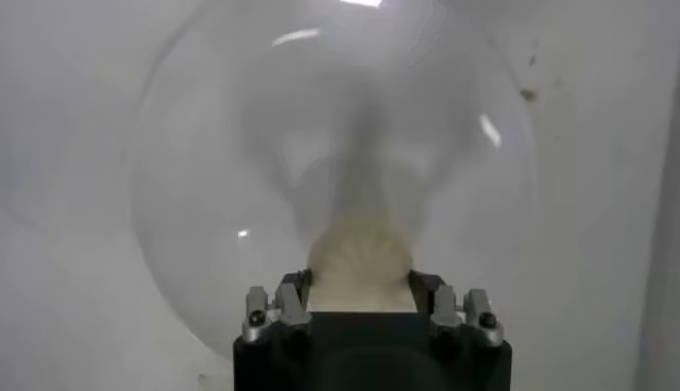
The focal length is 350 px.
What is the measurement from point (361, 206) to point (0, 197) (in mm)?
269

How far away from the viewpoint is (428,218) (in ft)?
0.97

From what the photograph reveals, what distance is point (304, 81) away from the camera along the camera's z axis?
0.878 ft

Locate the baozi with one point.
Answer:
(359, 260)

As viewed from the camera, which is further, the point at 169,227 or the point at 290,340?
the point at 169,227

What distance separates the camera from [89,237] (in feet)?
0.87

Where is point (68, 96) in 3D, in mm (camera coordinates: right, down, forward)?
(-203, -74, 254)

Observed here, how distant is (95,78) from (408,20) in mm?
239

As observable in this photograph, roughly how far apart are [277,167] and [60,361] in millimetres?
228

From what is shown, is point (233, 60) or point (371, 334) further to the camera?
point (233, 60)

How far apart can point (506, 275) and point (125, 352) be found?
0.33 metres

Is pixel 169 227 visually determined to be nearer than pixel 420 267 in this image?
Yes

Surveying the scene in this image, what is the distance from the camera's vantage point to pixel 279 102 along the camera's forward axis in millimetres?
268

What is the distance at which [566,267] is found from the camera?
0.33m

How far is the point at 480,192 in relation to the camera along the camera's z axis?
0.982 ft

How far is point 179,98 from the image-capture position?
0.25 m

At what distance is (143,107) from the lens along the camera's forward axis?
240 mm

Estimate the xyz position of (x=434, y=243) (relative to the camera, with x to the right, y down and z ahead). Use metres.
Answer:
(0.077, 0.040, 0.299)

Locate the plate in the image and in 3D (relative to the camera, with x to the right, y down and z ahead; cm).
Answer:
[214,159], at (-9.8, -2.8, 26.3)
